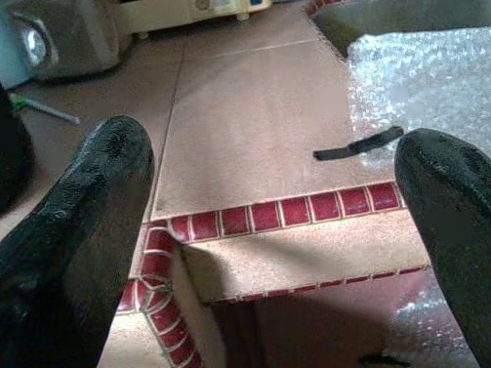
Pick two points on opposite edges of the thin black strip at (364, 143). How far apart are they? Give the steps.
Physical size ≈ 6.3 cm
Opposite edges: (315, 159), (403, 131)
Apparent size = √((403 − 315)² + (159 − 131)²) = 92 px
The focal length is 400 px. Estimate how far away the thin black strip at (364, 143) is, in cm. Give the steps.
Depth = focal length × physical size / apparent size = 400 × 6.3 / 92 = 27.4 cm
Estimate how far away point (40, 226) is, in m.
0.062
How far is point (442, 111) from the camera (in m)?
0.275
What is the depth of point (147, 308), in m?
0.210
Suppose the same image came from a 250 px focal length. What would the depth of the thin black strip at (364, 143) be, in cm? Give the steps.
Depth = focal length × physical size / apparent size = 250 × 6.3 / 92 = 17.1 cm
